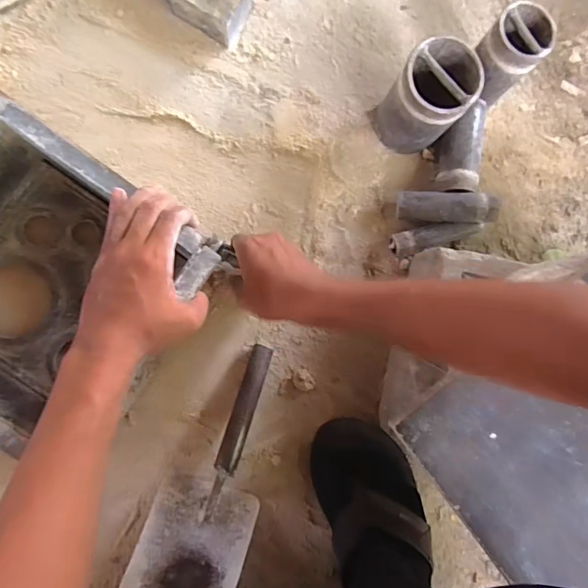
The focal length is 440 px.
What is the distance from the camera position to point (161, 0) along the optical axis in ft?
1.633

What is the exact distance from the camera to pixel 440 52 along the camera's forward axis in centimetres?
44.2

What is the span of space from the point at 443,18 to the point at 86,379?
55.7 cm

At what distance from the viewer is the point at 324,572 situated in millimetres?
491

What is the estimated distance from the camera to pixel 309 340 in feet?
1.662

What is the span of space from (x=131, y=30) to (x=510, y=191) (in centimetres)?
47.3

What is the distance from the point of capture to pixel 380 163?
0.522m

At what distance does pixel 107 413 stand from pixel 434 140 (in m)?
0.436

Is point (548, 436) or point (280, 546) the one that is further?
point (280, 546)

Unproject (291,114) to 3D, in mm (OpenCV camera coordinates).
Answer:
(-3, -208, 517)

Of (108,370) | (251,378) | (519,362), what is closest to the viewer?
(519,362)

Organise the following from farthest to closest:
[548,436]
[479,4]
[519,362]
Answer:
[479,4]
[548,436]
[519,362]

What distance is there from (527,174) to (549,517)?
37.9 cm

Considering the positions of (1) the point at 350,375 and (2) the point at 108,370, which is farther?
(1) the point at 350,375

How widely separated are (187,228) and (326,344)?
0.693ft

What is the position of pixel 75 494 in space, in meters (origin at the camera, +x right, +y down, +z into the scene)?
(-0.143, 0.131, 0.284)

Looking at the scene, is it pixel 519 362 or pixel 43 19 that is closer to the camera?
pixel 519 362

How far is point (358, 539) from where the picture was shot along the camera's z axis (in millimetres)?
429

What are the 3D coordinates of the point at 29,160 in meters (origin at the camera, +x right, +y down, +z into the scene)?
(-0.269, -0.135, 0.450)

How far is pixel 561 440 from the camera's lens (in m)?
0.354

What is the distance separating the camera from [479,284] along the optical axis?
0.966 ft

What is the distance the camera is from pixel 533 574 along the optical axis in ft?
1.156

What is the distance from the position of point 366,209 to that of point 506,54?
0.199 metres
